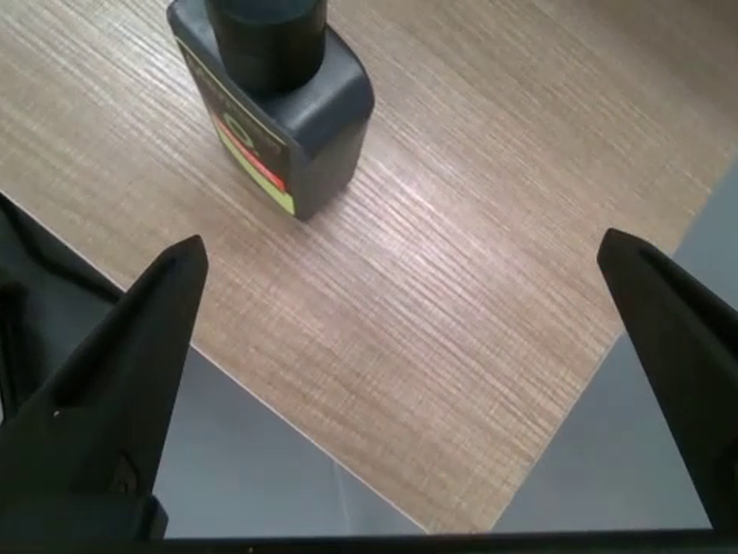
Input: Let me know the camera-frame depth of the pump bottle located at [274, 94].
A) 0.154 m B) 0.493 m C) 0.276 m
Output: A
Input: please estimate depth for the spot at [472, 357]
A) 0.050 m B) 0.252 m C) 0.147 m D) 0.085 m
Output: B
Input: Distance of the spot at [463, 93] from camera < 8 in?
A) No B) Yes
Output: A
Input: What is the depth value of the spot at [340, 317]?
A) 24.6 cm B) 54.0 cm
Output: A
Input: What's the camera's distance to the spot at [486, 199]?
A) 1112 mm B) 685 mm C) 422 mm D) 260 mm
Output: D
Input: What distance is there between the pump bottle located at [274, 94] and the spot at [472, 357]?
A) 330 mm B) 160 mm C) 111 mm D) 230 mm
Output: B
